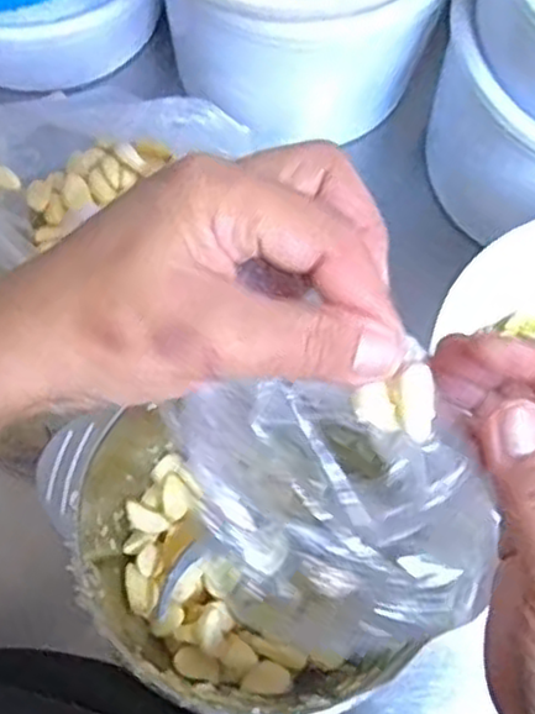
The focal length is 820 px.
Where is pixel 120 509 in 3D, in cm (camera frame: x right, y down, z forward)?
(-8.8, 9.1, 47.7)

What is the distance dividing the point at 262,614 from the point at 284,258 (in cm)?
29.0

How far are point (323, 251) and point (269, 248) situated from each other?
0.015 meters

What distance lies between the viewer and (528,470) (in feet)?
0.782

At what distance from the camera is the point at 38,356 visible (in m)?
0.233

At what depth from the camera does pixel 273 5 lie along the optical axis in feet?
1.650

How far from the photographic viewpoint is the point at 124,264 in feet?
0.751

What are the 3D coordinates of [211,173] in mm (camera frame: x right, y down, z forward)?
(-17, -53, 242)

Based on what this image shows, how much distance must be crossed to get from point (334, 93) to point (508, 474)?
0.409 m

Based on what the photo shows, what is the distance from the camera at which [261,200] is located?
242 mm

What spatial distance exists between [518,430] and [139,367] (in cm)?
11.1

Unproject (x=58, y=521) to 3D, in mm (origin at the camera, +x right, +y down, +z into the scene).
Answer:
(-103, 81, 394)

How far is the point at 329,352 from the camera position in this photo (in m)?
0.238

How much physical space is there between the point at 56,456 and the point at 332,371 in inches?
8.17

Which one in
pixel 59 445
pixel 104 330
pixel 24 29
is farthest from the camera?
pixel 24 29

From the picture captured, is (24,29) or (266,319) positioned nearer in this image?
(266,319)

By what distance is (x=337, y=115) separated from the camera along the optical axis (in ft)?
2.028

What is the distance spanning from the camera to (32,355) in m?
0.234

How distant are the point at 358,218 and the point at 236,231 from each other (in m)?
0.047

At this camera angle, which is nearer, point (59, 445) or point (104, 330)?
point (104, 330)

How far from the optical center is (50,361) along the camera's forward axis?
233mm

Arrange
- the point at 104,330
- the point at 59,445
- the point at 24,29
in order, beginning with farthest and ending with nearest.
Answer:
1. the point at 24,29
2. the point at 59,445
3. the point at 104,330

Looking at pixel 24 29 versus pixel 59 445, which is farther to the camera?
pixel 24 29
